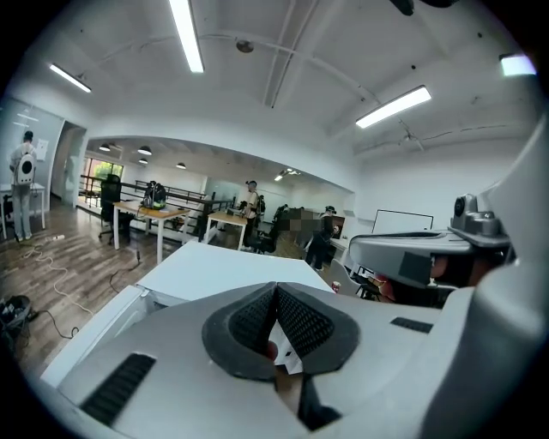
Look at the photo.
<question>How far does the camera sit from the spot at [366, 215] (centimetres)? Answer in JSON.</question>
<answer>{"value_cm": 277.6}</answer>
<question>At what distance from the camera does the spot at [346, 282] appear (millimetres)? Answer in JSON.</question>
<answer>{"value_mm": 1250}</answer>
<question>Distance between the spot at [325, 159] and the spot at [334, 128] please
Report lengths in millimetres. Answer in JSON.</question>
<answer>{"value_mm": 780}</answer>
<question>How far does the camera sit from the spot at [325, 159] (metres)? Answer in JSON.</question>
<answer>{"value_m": 2.874}</answer>
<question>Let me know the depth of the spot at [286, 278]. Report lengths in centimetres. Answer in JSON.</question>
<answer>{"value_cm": 33.3}</answer>
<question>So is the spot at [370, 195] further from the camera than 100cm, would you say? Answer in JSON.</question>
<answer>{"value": true}</answer>
